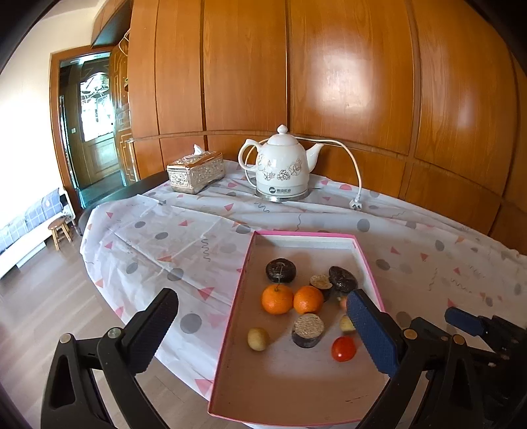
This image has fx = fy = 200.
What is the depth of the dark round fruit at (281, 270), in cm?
29.3
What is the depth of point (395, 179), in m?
0.487
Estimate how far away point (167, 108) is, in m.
0.803
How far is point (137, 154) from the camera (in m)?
1.145
